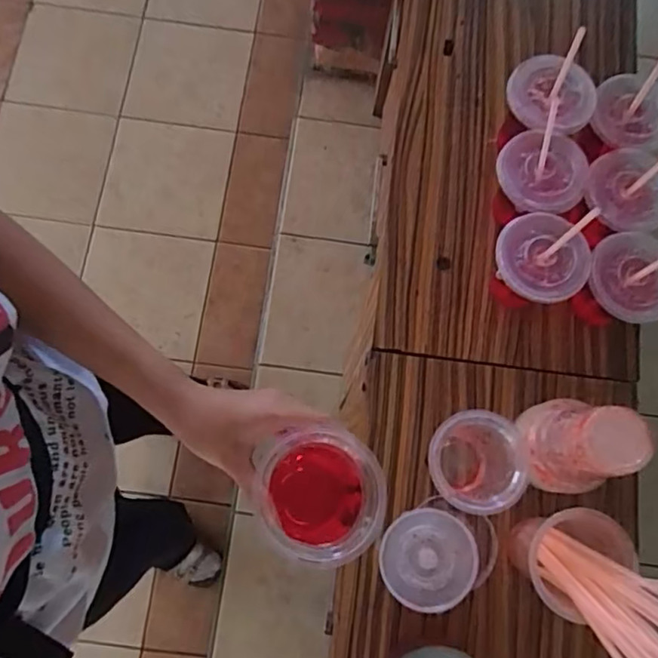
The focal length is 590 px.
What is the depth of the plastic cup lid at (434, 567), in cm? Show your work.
Endpoints: (428, 507), (428, 613)
True size ≈ 10.5 cm
Apparent size = 613 − 507 = 106 px
Depth = focal length × true size / apparent size = 590 × 10.5 / 106 = 58.4 cm
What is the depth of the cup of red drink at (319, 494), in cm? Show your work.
Endpoints: (329, 422), (328, 567)
True size ≈ 10.6 cm
Apparent size = √((329 − 328)² + (567 − 422)²) = 145 px
Depth = focal length × true size / apparent size = 590 × 10.6 / 145 = 43.1 cm
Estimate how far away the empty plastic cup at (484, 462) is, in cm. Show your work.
Endpoints: (477, 409), (477, 515)
True size ≈ 10.2 cm
Apparent size = 515 − 409 = 106 px
Depth = focal length × true size / apparent size = 590 × 10.2 / 106 = 56.8 cm
